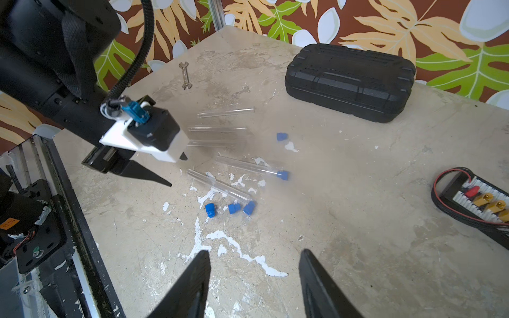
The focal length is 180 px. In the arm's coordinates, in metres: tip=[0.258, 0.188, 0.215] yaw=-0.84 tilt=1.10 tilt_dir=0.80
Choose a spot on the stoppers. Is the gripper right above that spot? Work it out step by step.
Stoppers: at (233, 208)
Where the gripper would land: (272, 285)
Gap right in the image ≈ -0.061 m
Gap up in the image ≈ 0.104 m
Image right, in the arm's axes = (cos(yaw), sin(yaw)) = (cos(-0.84), sin(-0.84)) = (0.667, -0.745)
Image up, in the arm's axes = (-sin(yaw), cos(yaw)) = (0.745, 0.667)
Move = gap right × image right + gap up × image up = -0.061 × (0.667, -0.745) + 0.104 × (0.745, 0.667) = (0.037, 0.115) m
New position = tip + move = (0.258, 0.188) + (0.037, 0.115) = (0.295, 0.303) m
Distance to move = √(0.037² + 0.115²) = 0.121 m
Lined up (within 0.02 m)? 0.121 ≥ 0.02, so no
